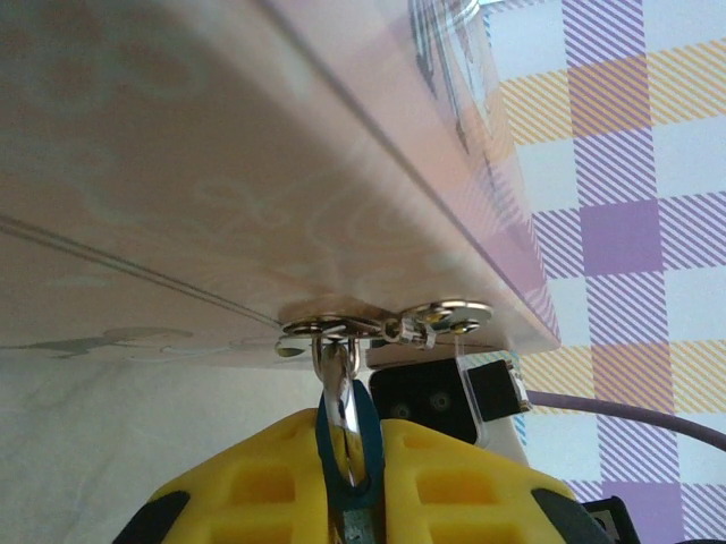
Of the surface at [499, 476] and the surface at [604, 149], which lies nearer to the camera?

the surface at [499, 476]

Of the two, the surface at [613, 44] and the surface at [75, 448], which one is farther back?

the surface at [613, 44]

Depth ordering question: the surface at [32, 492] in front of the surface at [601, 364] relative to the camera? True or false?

true

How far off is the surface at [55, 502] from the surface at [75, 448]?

0.014 m

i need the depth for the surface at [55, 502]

0.120 m

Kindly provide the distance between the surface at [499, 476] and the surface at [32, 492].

0.119 m

